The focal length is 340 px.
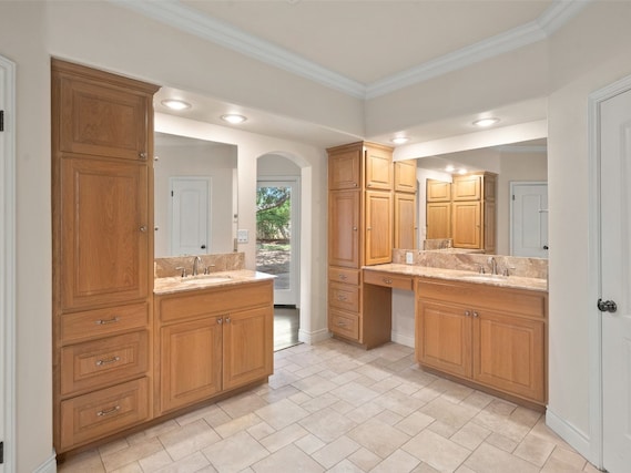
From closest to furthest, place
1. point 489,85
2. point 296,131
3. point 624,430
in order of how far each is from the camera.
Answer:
point 624,430 < point 489,85 < point 296,131

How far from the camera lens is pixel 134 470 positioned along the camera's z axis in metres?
1.86

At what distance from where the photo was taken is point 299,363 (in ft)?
11.0

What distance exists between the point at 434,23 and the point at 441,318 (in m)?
2.31

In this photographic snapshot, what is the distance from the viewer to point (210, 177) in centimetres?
310

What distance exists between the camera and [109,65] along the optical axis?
197 centimetres

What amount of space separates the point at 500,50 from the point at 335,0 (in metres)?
1.34

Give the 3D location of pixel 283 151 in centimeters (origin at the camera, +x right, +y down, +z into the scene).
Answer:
(-35, -91, 364)

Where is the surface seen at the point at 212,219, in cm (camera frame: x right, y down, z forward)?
(-95, -15, 311)

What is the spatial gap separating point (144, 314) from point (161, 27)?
73.3 inches

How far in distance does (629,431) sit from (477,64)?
2.56m

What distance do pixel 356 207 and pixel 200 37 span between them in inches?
85.0

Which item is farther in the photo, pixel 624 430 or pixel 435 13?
pixel 435 13

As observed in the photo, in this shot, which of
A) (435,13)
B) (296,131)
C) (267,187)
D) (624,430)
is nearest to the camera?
(624,430)

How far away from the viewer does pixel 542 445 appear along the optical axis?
2.16m

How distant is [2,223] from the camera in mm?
1541

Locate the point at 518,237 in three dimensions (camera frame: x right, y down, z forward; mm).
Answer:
(1777, 10, 3075)

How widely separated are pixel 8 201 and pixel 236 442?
1835 mm

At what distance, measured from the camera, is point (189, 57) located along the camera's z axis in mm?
2315

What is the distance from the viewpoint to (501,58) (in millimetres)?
2614

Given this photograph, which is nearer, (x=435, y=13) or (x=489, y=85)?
(x=435, y=13)

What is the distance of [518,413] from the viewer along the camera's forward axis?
2.54m

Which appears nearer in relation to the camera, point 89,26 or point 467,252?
point 89,26
